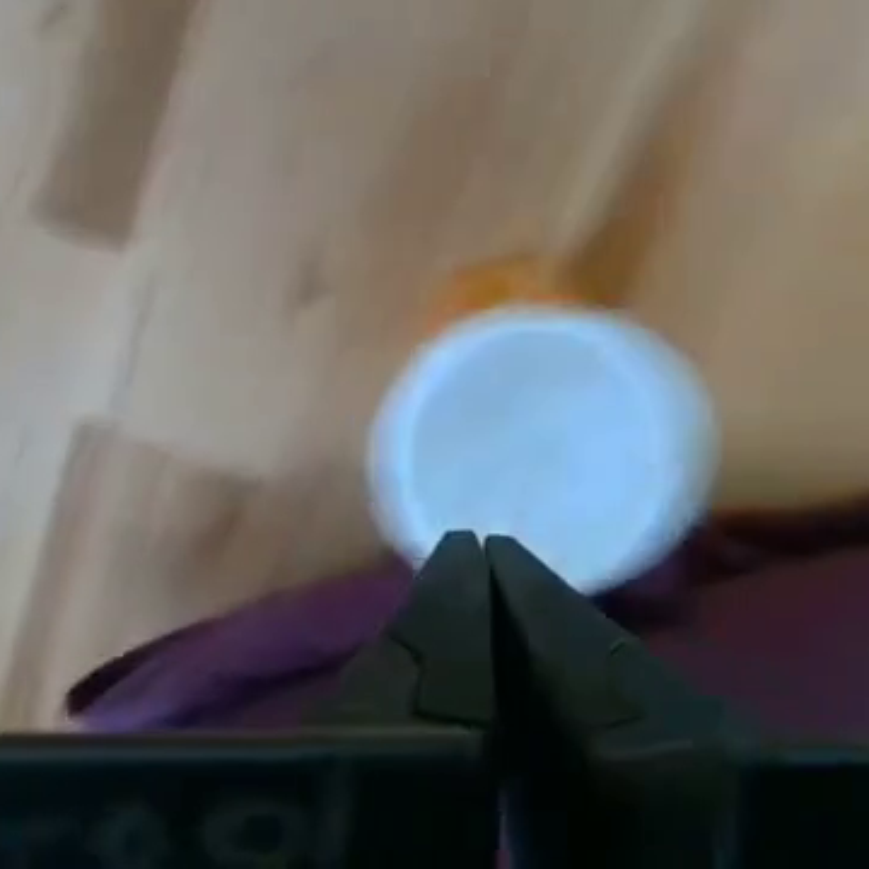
Input: How much distance separates the camera from the small white-capped amber bottle @ (539,447)? Answer in meters.
Output: 0.119 m
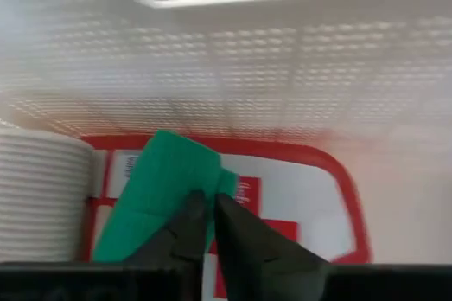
Input: How much distance separates the camera from the green roll @ (155,195)? Answer in meters.
Output: 0.096 m
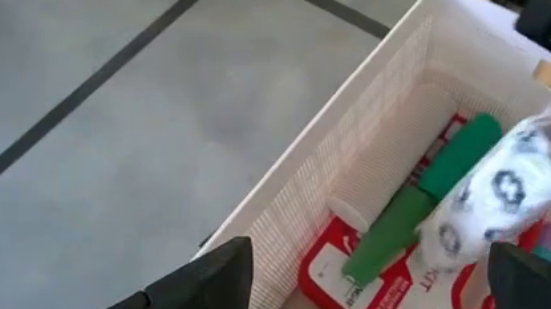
Input: How much distance separates the camera from the pack @ (493,198)? Answer in meters.
Output: 0.283 m
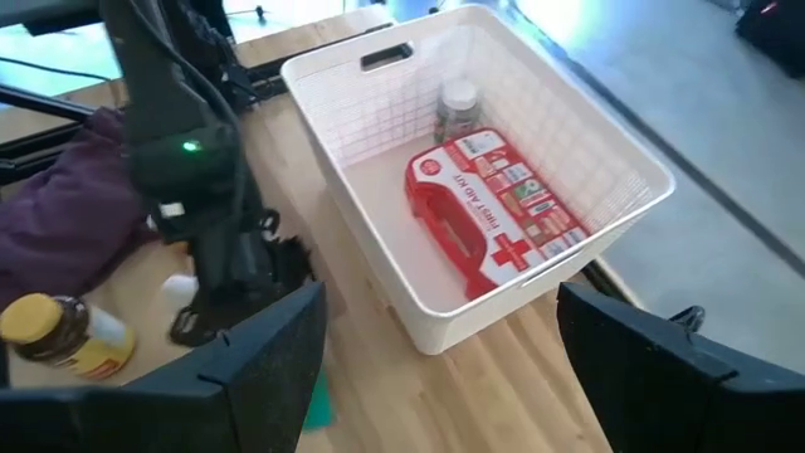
Input: How much distance separates the camera from the white basket @ (591,139)? Answer in meters.
Output: 0.486 m
